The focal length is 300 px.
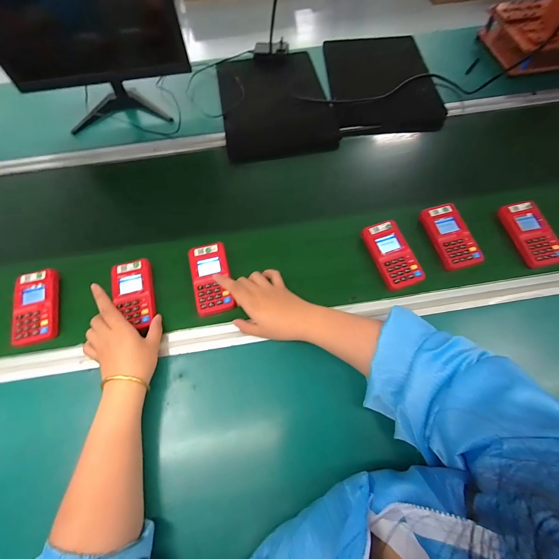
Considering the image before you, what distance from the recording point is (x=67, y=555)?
0.994ft

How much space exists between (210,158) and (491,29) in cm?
82.0

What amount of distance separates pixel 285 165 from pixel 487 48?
65.3cm

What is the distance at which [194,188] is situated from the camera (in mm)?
763

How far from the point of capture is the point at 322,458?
420 millimetres

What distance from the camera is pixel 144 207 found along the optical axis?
732mm

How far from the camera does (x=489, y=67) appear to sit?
734 millimetres

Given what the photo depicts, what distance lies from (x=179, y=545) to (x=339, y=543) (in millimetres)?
232

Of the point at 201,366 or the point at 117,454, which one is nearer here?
the point at 117,454

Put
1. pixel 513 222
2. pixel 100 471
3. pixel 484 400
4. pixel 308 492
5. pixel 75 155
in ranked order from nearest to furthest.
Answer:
pixel 484 400 → pixel 100 471 → pixel 308 492 → pixel 513 222 → pixel 75 155

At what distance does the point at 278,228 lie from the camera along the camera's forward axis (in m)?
0.770

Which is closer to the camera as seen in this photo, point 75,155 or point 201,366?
point 201,366

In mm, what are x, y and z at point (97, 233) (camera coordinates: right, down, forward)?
(-421, -106, 683)

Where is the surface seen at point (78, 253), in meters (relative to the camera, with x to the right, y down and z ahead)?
(-0.452, -0.058, 0.667)

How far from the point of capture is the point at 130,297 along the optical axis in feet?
1.587

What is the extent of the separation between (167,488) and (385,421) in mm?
301

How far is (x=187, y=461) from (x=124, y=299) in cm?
26.2

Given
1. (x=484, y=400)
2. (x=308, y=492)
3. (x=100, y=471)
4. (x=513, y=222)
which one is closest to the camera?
(x=484, y=400)

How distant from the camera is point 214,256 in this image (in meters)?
0.511

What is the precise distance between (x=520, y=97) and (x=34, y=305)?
112.3 cm

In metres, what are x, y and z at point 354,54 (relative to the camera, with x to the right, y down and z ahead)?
(0.232, -0.696, 0.916)

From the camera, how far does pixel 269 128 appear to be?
70.6 cm

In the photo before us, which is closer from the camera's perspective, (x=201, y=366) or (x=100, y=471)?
(x=100, y=471)
